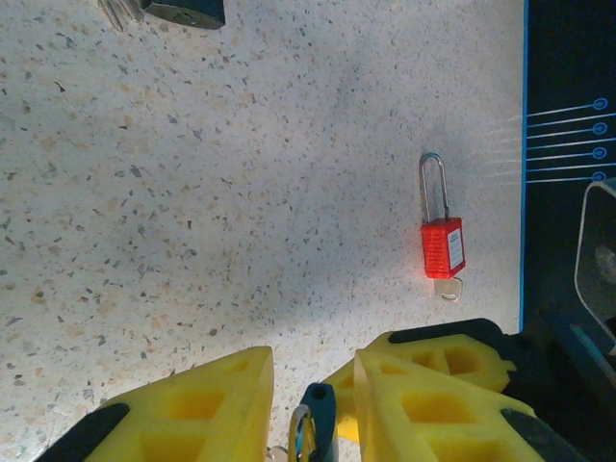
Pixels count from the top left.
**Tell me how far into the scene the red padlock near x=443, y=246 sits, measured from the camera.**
I'd estimate 303 millimetres.

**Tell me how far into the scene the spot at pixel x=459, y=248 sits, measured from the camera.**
I'd estimate 320 millimetres.

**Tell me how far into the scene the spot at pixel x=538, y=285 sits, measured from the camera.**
I'd estimate 603 millimetres.

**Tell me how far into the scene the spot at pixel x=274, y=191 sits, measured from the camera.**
I'd estimate 189 millimetres.

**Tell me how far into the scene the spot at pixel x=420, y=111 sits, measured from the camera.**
I'd estimate 309 millimetres.

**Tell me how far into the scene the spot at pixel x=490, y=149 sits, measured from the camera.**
I'd estimate 451 millimetres.

